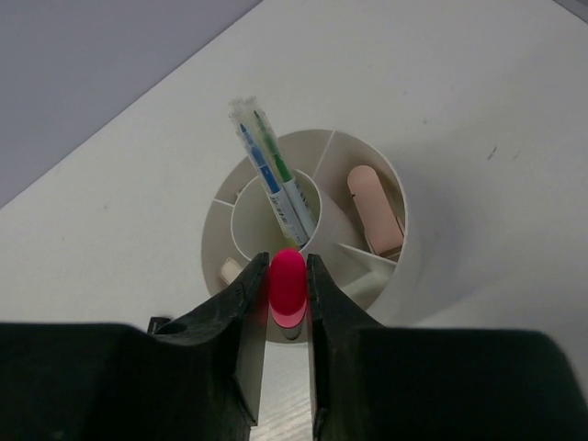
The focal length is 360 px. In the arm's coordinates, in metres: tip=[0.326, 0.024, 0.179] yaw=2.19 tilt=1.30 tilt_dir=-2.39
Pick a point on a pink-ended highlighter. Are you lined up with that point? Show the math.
Pink-ended highlighter: at (287, 277)
Where the gripper would land if it went straight down: (386, 314)
Offset right in the picture ≈ 0.009 m (as if seen from straight overhead; perspective puts the point's pixel left of the landing spot)
Offset up in the picture ≈ -0.010 m (as if seen from straight overhead; perspective puts the point's pixel above the landing spot)
Picture right, in the arm's axes = (cos(yaw), sin(yaw)) = (cos(2.19), sin(2.19)) = (-0.580, 0.814)
Picture up, in the arm's axes = (-sin(yaw), cos(yaw)) = (-0.814, -0.580)
Move = offset right × picture right + offset up × picture up = 0.009 × (-0.580, 0.814) + (-0.010) × (-0.814, -0.580) = (0.003, 0.013) m
Target = tip + move = (0.326, 0.024) + (0.003, 0.013) = (0.329, 0.037) m
Length of the move = √(0.003² + 0.013²) = 0.013 m
Lined up (within 0.02 m)? 0.013 < 0.02, so yes
